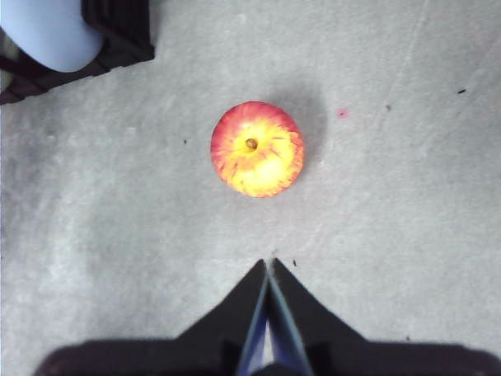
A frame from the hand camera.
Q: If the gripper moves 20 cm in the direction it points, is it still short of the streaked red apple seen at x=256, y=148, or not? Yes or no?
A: No
